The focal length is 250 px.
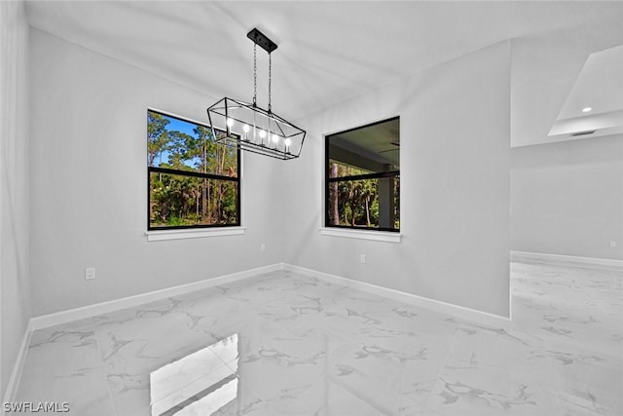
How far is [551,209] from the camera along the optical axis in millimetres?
5453

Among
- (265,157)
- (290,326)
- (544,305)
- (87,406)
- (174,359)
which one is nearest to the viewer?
(87,406)

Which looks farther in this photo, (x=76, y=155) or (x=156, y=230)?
(x=156, y=230)

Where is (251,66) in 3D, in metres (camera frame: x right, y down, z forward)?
(-0.67, -1.57, 2.83)

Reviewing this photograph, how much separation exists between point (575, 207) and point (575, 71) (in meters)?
3.76

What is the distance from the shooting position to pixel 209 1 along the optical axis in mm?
1957

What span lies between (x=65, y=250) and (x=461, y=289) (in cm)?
383

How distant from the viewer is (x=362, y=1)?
1.95 m

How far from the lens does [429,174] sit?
2.83m

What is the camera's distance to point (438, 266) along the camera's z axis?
108 inches

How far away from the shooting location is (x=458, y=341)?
82.2 inches

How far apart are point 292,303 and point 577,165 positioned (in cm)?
636

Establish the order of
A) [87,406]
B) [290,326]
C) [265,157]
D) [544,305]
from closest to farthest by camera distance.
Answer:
[87,406]
[290,326]
[544,305]
[265,157]

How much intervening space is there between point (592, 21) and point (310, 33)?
2317 millimetres

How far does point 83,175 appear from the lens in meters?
2.46

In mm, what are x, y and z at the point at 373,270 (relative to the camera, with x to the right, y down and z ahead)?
(797, 804, 3287)

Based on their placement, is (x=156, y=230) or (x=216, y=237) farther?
(x=216, y=237)

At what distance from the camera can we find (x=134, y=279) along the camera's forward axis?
2.79 meters

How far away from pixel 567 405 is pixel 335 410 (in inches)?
50.2

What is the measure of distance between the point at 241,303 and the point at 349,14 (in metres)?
2.98

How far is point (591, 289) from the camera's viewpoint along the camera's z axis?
343 cm

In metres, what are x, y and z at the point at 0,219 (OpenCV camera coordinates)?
(-1.64, 0.06, 1.34)

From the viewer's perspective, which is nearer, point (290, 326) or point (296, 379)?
point (296, 379)
